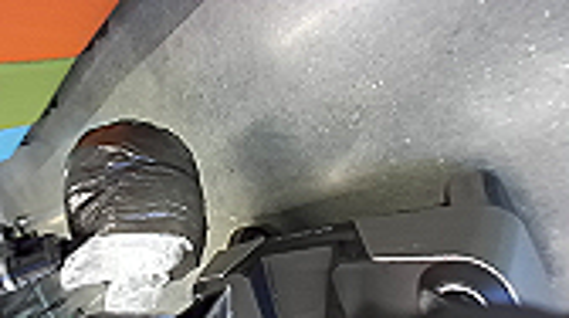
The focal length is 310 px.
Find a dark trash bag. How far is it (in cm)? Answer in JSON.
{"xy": [133, 187], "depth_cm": 47.1}
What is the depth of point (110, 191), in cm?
46.5
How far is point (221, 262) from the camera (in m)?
0.71
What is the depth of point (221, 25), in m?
0.77
